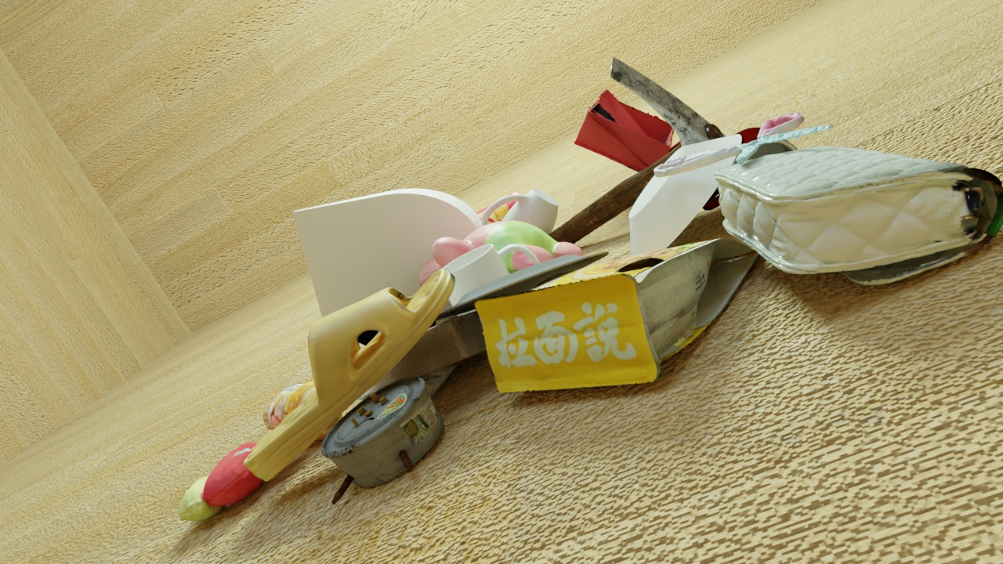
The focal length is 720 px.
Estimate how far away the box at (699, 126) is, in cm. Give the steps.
Edge pixels: (611, 65), (801, 123)
Real size across the line of sight ~ 29.1 cm
Apparent size = sqrt((801 - 611)**2 + (123 - 65)**2) = 199 px
Depth = focal length * real size / apparent size = 720 * 29.1 / 199 = 105.3 cm
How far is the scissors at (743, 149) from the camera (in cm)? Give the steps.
Edge pixels: (654, 175), (802, 121)
Real size across the line of sight ~ 14.1 cm
Apparent size = sqrt((802 - 654)**2 + (175 - 121)**2) = 158 px
Depth = focal length * real size / apparent size = 720 * 14.1 / 158 = 64.3 cm
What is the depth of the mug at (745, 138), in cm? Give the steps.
Edge pixels: (702, 209), (781, 146)
Real size across the line of sight ~ 10.5 cm
Apparent size = sqrt((781 - 702)**2 + (209 - 146)**2) = 101 px
Depth = focal length * real size / apparent size = 720 * 10.5 / 101 = 74.9 cm
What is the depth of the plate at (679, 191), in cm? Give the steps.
Edge pixels: (734, 134), (632, 255)
Real size across the line of sight ~ 16.7 cm
Apparent size = sqrt((734 - 632)**2 + (255 - 134)**2) = 158 px
Depth = focal length * real size / apparent size = 720 * 16.7 / 158 = 76.1 cm
